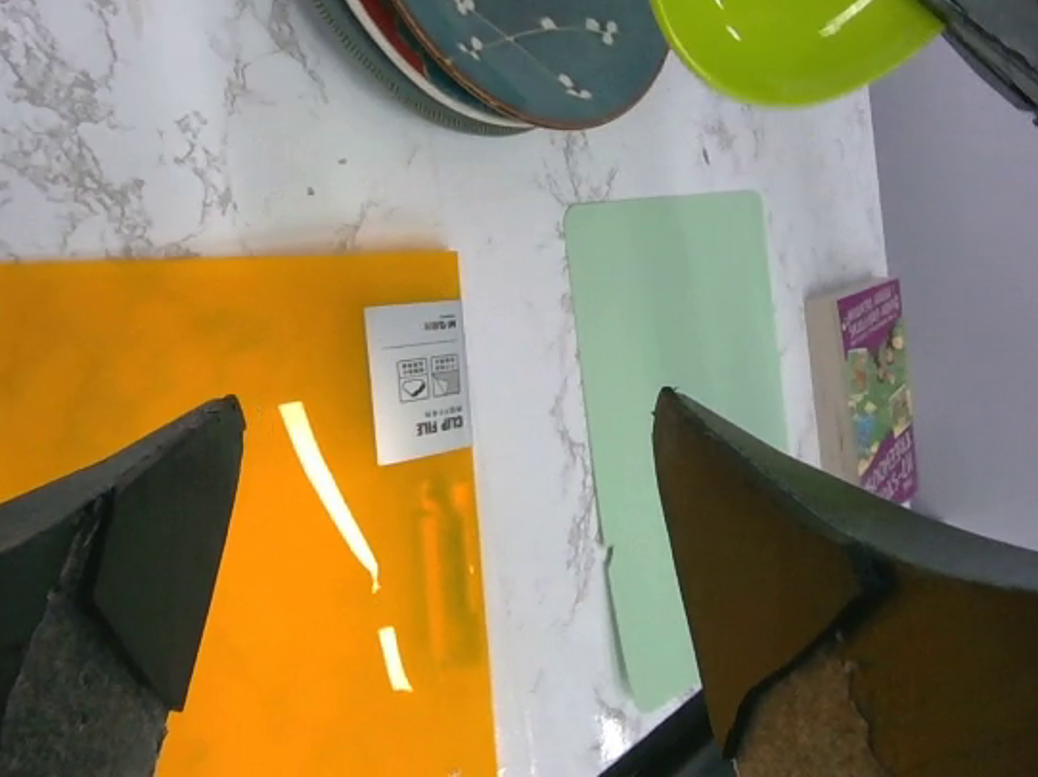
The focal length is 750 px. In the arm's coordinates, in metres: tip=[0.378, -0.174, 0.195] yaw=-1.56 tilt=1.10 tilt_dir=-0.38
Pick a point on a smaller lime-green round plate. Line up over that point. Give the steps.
Smaller lime-green round plate: at (776, 0)
Spot straight below the gripper: (172, 402)
Offset right in the picture: about 0.138 m
Offset up in the picture: about 0.132 m
Picture right, in the arm's axes = (cos(yaw), sin(yaw)) = (cos(-1.56), sin(-1.56)) = (0.011, -1.000)
Picture up, in the arm's axes = (-sin(yaw), cos(yaw)) = (1.000, 0.011)
Move = offset right * picture right + offset up * picture up = 0.138 * (0.011, -1.000) + 0.132 * (1.000, 0.011) = (0.134, -0.137) m
New position = tip + move = (0.378, -0.174) + (0.134, -0.137) = (0.512, -0.311) m
Distance to move = sqrt(0.134^2 + (-0.137)^2) = 0.192 m
Lined up before the move (within 0.02 m)? 0.192 >= 0.02, so no
